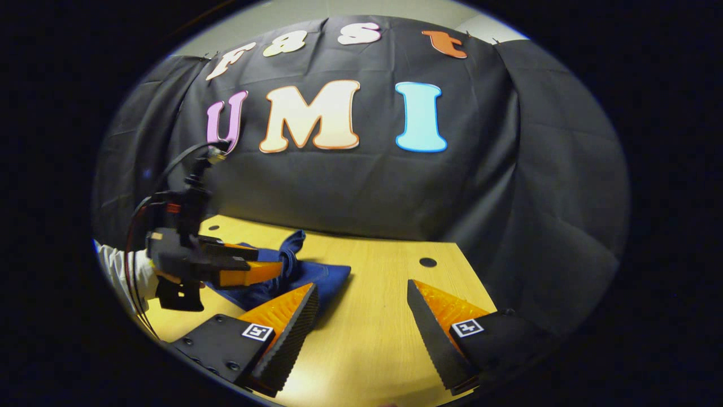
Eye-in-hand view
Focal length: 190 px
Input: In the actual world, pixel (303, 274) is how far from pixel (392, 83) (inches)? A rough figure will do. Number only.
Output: 28
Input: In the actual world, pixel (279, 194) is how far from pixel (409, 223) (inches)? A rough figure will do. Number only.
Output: 21
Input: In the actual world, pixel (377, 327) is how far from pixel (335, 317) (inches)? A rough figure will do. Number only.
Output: 3
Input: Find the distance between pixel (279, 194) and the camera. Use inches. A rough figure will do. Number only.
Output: 26
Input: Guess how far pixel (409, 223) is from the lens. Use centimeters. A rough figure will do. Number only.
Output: 64
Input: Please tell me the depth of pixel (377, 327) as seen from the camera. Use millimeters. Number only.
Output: 283
